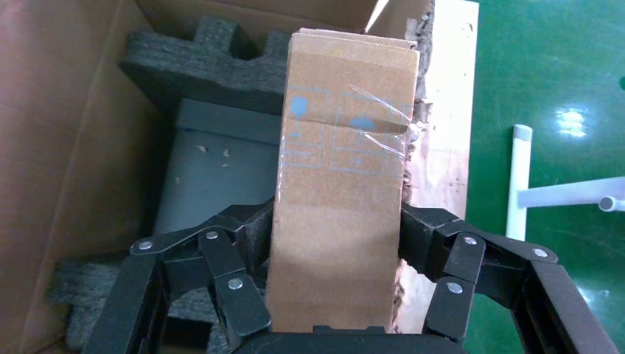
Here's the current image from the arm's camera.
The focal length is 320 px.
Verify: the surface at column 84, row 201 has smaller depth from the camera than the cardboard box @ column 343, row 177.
No.
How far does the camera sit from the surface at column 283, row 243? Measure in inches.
~5.0 inches.
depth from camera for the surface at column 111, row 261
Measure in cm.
~34.7 centimetres.
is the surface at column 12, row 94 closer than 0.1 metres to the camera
No.
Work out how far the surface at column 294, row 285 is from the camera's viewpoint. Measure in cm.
~12.7 centimetres.
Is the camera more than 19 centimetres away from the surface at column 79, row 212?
Yes.
